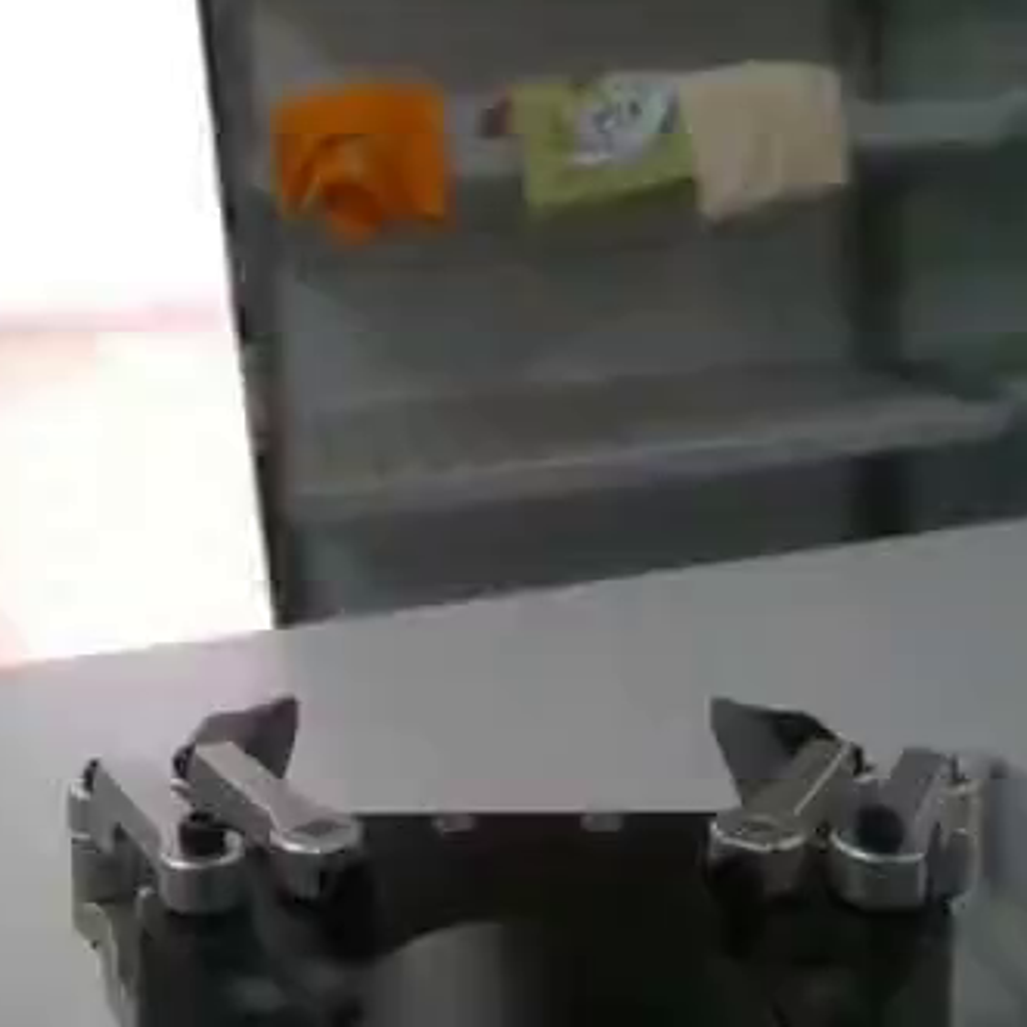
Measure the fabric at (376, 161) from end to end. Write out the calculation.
Actual size ≈ 18.0 cm
Edges: (276, 167), (447, 157)
Apparent size = sqrt((447 - 276)^2 + (167 - 157)^2) = 171 px
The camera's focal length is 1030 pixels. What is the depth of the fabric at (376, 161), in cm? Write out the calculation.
Distance = focal length * actual size / apparent size = 1030 * 18.0 / 171 = 108.4 cm
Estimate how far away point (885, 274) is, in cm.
153.9
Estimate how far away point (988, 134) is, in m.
1.22
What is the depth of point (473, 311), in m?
1.52
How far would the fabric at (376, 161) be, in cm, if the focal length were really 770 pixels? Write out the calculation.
Distance = focal length * actual size / apparent size = 770 * 18.0 / 171 = 81.1 cm
